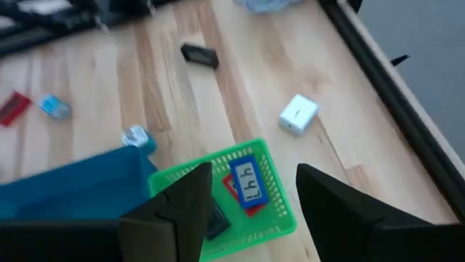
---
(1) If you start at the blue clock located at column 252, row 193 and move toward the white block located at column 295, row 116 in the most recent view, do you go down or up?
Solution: up
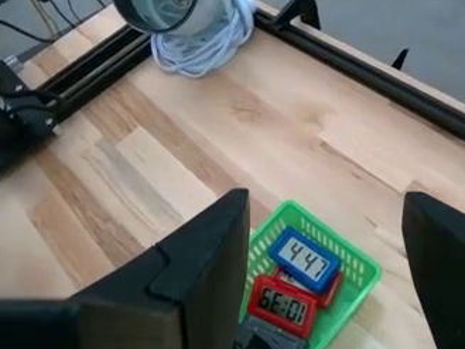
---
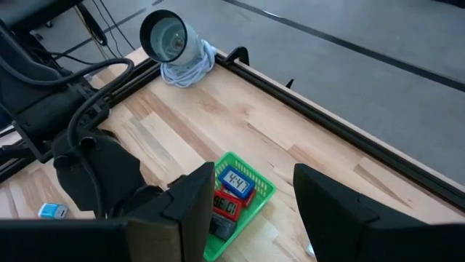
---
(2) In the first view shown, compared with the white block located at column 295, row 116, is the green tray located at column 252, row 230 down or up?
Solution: down
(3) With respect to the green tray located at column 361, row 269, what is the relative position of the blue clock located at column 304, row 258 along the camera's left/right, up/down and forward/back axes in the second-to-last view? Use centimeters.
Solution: 4.9 centimetres left, 0.3 centimetres up, 2.6 centimetres forward
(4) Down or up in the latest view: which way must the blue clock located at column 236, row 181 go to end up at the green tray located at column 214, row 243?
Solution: down
